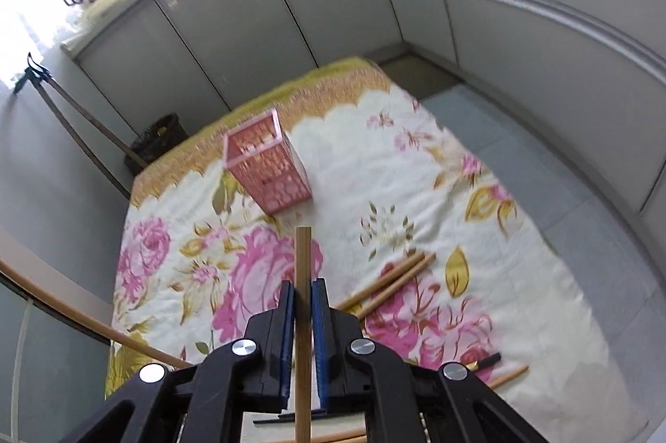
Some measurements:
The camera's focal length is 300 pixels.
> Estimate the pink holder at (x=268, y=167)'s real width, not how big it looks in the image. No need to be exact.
7 cm.
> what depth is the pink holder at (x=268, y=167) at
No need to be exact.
34 cm.
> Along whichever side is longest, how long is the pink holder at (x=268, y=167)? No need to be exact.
13 cm.
